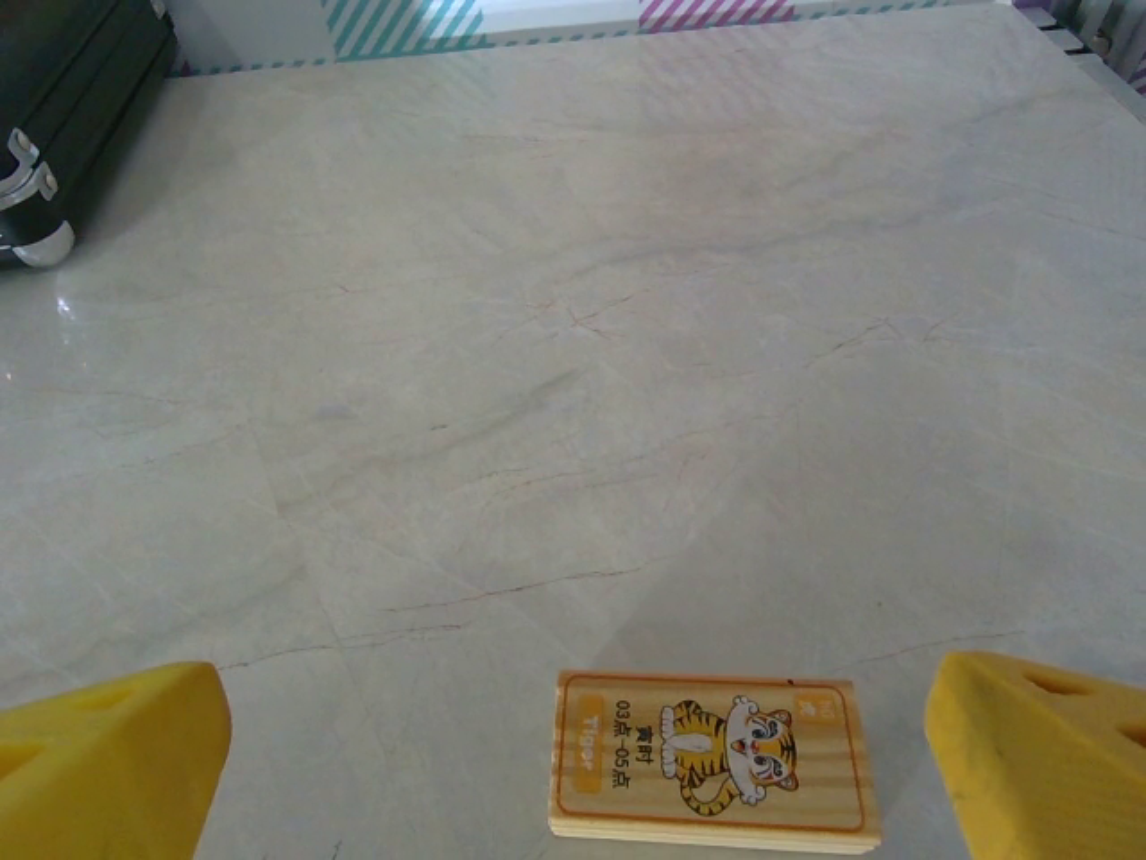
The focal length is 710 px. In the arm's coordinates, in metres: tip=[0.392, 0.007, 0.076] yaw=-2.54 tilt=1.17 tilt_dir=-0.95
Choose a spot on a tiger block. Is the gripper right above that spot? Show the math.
Tiger block: at (713, 753)
Where the gripper would land: (591, 799)
Error right in the picture ≈ 0.024 m
Error up in the picture ≈ 0.008 m
Picture right, in the arm's axes = (cos(yaw), sin(yaw)) = (cos(-2.54), sin(-2.54)) = (-0.824, -0.566)
Picture up, in the arm's axes = (-sin(yaw), cos(yaw)) = (0.566, -0.824)
Move = error right × picture right + error up × picture up = 0.024 × (-0.824, -0.566) + 0.008 × (0.566, -0.824) = (-0.015, -0.020) m
Target = tip + move = (0.392, 0.007) + (-0.015, -0.020) = (0.377, -0.013) m
Distance to move = √((-0.015)² + (-0.020)²) = 0.025 m
Lined up (within 0.02 m)? 0.025 ≥ 0.02, so no
